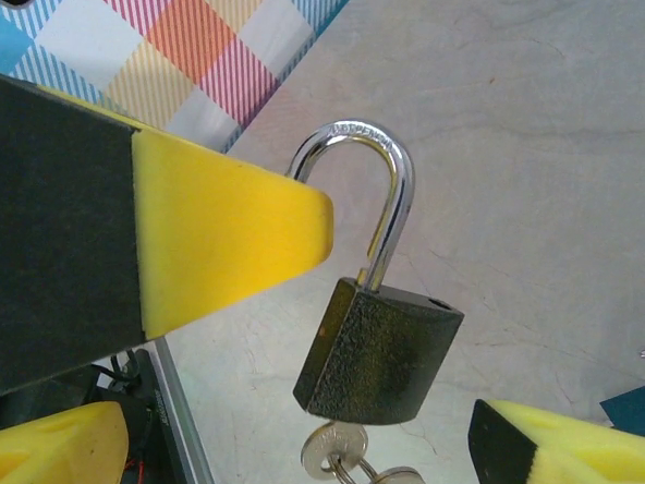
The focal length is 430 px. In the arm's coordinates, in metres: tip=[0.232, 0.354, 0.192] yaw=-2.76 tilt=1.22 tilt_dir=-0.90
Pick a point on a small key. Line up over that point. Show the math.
Small key: at (341, 439)
Spot straight below the gripper: (326, 435)
Offset right in the picture: about 0.003 m
Offset up in the picture: about -0.001 m
Picture right, in the arm's axes = (cos(yaw), sin(yaw)) = (cos(-2.76), sin(-2.76)) = (-0.928, -0.372)
Picture up, in the arm's axes = (-sin(yaw), cos(yaw)) = (0.372, -0.928)
Move = offset right * picture right + offset up * picture up = 0.003 * (-0.928, -0.372) + (-0.001) * (0.372, -0.928) = (-0.003, 0.000) m
Target = tip + move = (0.232, 0.354) + (-0.003, 0.000) = (0.229, 0.354) m
Distance to move = sqrt((-0.003)^2 + 0.000^2) = 0.003 m
Lined up to begin with (within 0.02 m)? 0.003 < 0.02, so yes
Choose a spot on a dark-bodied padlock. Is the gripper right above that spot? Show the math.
Dark-bodied padlock: at (385, 337)
Spot straight below the gripper: (326, 435)
Offset right in the picture: about 0.023 m
Offset up in the picture: about 0.012 m
Picture right, in the arm's axes = (cos(yaw), sin(yaw)) = (cos(-2.76), sin(-2.76)) = (-0.928, -0.372)
Picture up, in the arm's axes = (-sin(yaw), cos(yaw)) = (0.372, -0.928)
Move = offset right * picture right + offset up * picture up = 0.023 * (-0.928, -0.372) + 0.012 * (0.372, -0.928) = (-0.017, -0.020) m
Target = tip + move = (0.232, 0.354) + (-0.017, -0.020) = (0.215, 0.334) m
Distance to move = sqrt((-0.017)^2 + (-0.020)^2) = 0.026 m
Lined up (within 0.02 m)? 0.026 >= 0.02, so no
